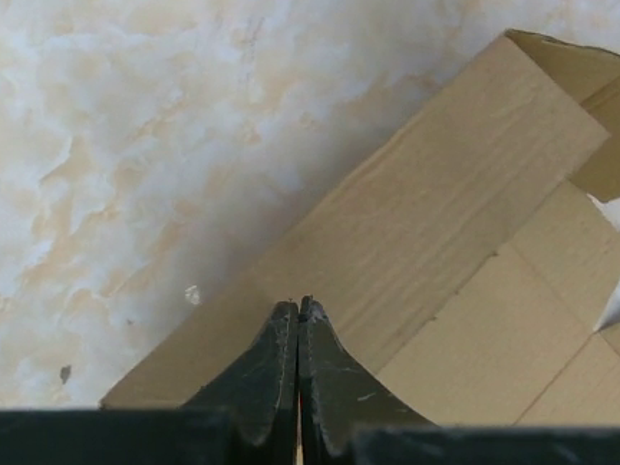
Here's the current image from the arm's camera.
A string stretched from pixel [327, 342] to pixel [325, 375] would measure 2 cm.
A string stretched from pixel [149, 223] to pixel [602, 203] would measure 22 cm.
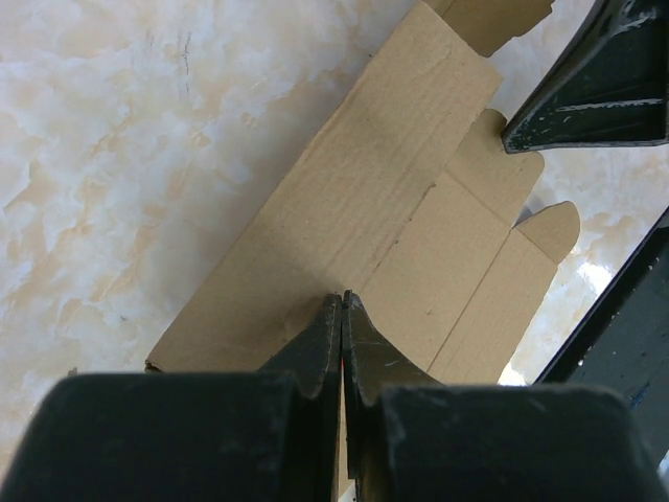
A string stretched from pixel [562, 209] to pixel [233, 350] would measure 25 cm.
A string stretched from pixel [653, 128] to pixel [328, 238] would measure 18 cm.
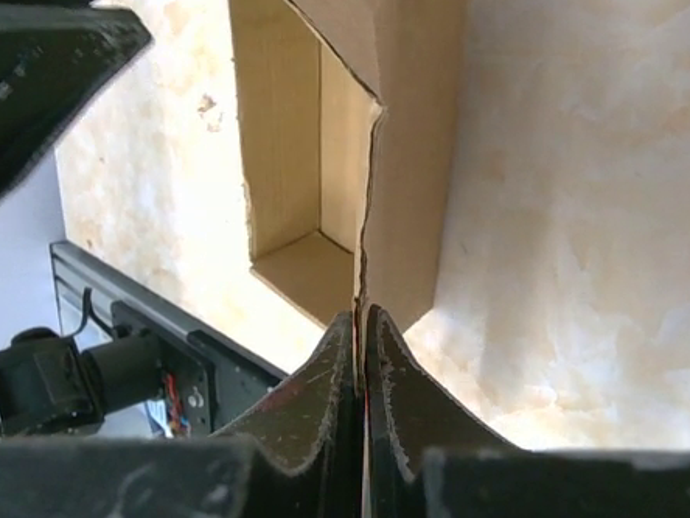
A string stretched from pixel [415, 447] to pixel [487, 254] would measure 22 cm.
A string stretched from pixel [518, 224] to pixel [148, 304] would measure 42 cm.
